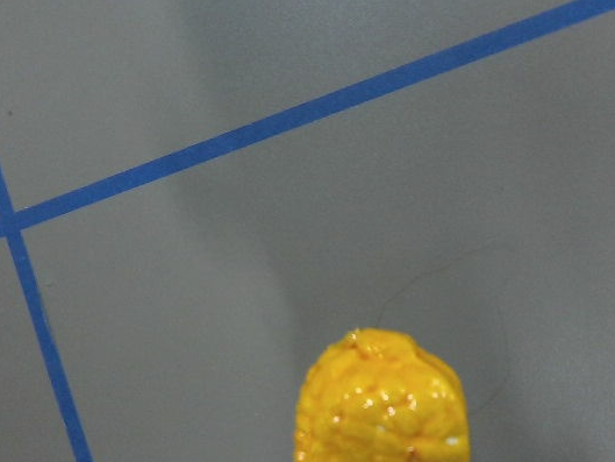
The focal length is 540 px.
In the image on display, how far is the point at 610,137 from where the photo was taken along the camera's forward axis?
0.784ft

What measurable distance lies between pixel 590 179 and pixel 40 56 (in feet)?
0.942

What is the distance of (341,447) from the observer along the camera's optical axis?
146mm

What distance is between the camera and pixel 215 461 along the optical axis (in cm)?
29.0

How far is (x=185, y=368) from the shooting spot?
29.0 centimetres

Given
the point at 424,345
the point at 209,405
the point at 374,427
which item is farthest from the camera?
the point at 209,405

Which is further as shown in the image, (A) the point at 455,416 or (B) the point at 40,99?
(B) the point at 40,99

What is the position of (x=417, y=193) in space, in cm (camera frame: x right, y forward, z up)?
(5.4, 25.8, 1.8)

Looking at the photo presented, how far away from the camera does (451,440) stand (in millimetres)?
146

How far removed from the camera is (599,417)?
25.0cm

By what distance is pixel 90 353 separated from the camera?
0.978ft

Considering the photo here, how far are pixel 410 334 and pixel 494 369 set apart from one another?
4.3 cm

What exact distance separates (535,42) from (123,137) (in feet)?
0.689

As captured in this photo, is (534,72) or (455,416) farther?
(534,72)

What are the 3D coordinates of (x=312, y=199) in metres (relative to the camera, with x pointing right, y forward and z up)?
(0.002, 0.268, 0.016)

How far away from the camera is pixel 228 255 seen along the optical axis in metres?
0.279

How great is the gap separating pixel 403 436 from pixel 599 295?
153 mm

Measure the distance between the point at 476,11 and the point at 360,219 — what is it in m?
0.112

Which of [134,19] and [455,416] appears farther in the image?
[134,19]

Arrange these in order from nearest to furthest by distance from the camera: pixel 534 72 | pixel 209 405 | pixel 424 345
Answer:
pixel 534 72, pixel 424 345, pixel 209 405

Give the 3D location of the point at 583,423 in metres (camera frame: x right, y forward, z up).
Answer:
(0.130, 0.252, -0.091)

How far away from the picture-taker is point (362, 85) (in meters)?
0.257

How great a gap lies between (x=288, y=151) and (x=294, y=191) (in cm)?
2.0
